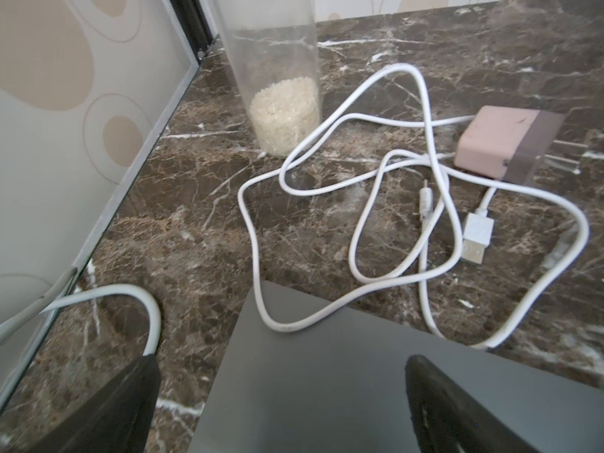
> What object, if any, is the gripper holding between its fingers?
The gripper is not holding any object between its fingers.
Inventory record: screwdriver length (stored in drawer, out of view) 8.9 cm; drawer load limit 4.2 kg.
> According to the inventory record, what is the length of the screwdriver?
The recorded length of the screwdriver is 8.9 cm.
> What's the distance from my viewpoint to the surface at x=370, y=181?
208 millimetres
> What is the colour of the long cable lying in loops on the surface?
The long cable is white.
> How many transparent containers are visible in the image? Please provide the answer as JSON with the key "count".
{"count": 1}
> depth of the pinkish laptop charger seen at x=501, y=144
173 millimetres
